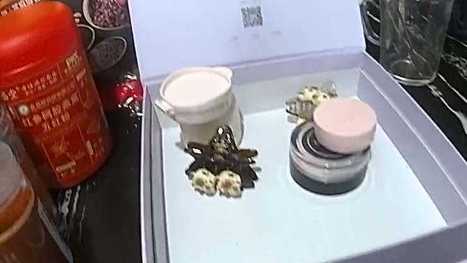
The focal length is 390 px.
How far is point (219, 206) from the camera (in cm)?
30.8
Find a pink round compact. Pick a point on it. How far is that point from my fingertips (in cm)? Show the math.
Where the fingertips would meet: at (229, 256), depth ≈ 13.1 cm
Pink round compact: at (345, 124), depth ≈ 28.7 cm
Forward = object depth - fingertip depth = 28.7 - 13.1 = 15.6 cm
Right of the fingertips ≈ 8.8 cm
Down from the fingertips ≈ -5.8 cm
Distance = sqrt(forward^2 + right^2 + down^2) = sqrt(15.6^2 + 8.8^2 + (-5.8)^2) = 18.8 cm
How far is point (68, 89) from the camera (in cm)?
29.3
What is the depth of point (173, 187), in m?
0.328
